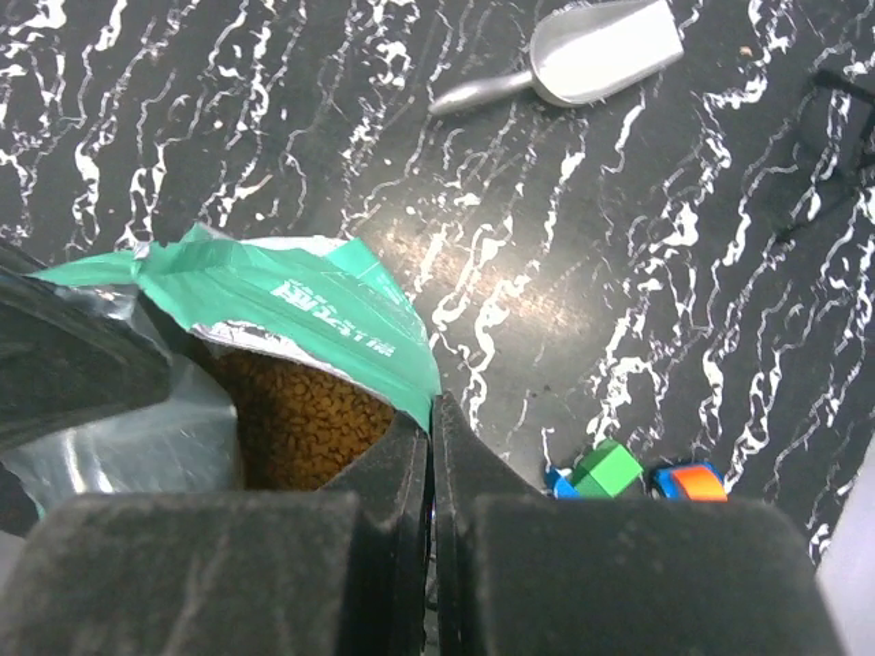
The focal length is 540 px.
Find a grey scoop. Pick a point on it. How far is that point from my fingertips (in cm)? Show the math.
Where the fingertips would meet: at (432, 404), depth ≈ 14.9 cm
Grey scoop: at (589, 62), depth ≈ 47.5 cm
Forward = object depth − fingertip depth = 47.5 − 14.9 = 32.6 cm
Right of the fingertips ≈ 13.7 cm
Down from the fingertips ≈ -26.2 cm
Distance = √(forward² + right² + down²) = √(32.6² + 13.7² + (-26.2)²) = 44.0 cm
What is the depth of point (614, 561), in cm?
3.0
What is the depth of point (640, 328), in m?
0.506
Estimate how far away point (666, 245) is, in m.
0.506
